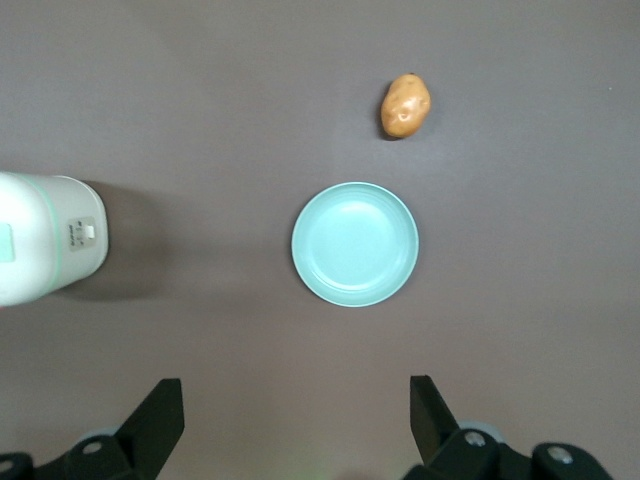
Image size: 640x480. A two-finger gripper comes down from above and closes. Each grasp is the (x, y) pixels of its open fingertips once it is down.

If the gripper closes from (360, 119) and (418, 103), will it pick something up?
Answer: No

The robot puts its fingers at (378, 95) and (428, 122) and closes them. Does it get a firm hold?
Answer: Yes

